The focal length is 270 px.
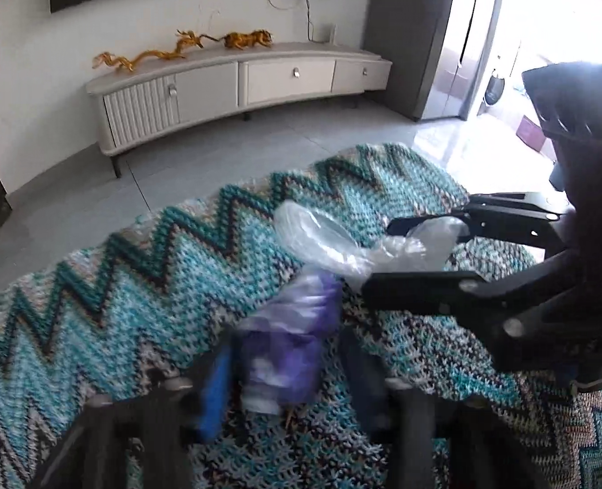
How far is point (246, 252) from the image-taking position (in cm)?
15.7

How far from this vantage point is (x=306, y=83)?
126.9 centimetres

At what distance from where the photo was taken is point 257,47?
108.4 cm

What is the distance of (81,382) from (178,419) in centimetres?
8.7

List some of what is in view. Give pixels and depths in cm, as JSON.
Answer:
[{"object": "zigzag knitted cloth", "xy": [124, 299], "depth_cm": 12.4}, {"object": "long white TV cabinet", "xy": [248, 82], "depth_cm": 106.4}]

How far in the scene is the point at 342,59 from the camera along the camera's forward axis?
1.29 m

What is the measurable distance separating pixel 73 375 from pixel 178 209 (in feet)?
0.40

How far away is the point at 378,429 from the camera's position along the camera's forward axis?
61 mm

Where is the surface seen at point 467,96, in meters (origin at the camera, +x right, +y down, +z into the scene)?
(1.567, -1.407, 1.930)

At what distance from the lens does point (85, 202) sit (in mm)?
819

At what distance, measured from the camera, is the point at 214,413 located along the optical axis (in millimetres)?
70

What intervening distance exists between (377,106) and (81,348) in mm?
2090

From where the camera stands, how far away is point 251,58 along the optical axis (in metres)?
0.98

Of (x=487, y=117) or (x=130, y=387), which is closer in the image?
(x=130, y=387)

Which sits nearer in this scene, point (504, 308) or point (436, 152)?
point (504, 308)

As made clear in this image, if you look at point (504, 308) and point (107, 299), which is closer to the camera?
point (504, 308)

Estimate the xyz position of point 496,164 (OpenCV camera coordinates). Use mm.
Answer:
(1420, -599, 1548)

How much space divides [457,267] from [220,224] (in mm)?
165
